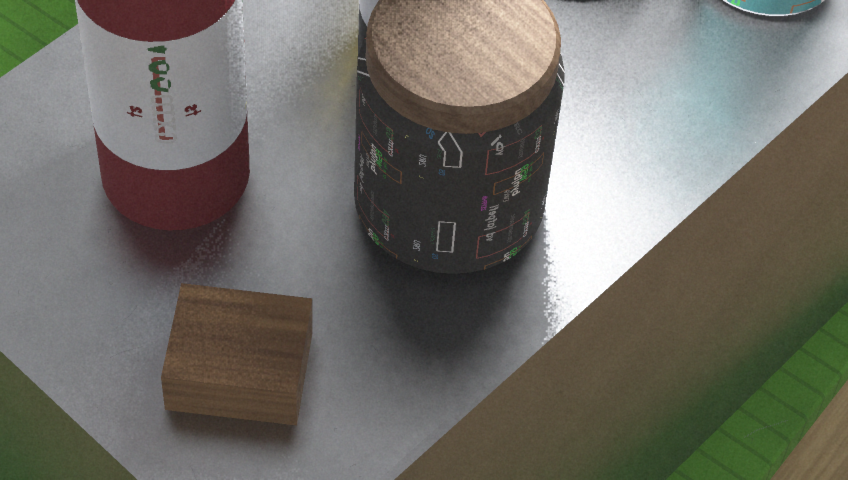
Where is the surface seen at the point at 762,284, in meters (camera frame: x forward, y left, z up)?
(0.990, -0.162, -0.021)

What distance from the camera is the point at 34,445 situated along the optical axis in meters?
0.829

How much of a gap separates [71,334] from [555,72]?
0.691ft

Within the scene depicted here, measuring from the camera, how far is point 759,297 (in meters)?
1.001

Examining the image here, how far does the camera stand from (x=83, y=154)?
0.837 meters

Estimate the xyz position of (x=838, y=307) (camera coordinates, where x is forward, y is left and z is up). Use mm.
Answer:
(1149, -231, -38)

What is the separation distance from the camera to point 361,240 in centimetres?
81.8

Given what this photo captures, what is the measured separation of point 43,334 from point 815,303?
0.472 m

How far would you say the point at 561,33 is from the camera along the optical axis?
34.82 inches

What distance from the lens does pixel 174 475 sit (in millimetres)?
755

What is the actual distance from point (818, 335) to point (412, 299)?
1.340 feet

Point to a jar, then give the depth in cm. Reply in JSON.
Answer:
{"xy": [456, 128], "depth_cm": 73.4}

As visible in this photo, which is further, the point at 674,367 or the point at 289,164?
the point at 674,367

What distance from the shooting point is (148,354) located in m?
0.784

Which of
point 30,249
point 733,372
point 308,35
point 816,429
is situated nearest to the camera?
point 30,249

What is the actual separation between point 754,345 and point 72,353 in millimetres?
406

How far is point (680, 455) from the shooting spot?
1.080 meters

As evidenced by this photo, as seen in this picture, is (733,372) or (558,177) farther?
(733,372)
